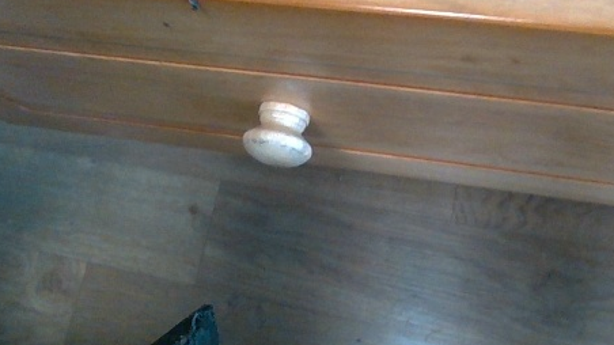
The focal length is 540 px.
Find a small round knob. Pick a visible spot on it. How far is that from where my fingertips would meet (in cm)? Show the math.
Where the fingertips would meet: pixel (427, 319), depth: about 10.0 cm
Small round knob: pixel (277, 144), depth: about 18.7 cm
Forward = object depth - fingertip depth = 18.7 - 10.0 = 8.7 cm
Right of the fingertips: about -4.5 cm
Down from the fingertips: about -4.1 cm
Total distance = sqrt(forward^2 + right^2 + down^2) = sqrt(8.7^2 + (-4.5)^2 + (-4.1)^2) = 10.6 cm
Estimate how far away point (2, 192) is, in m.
0.58
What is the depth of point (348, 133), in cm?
21.1
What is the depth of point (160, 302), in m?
0.53
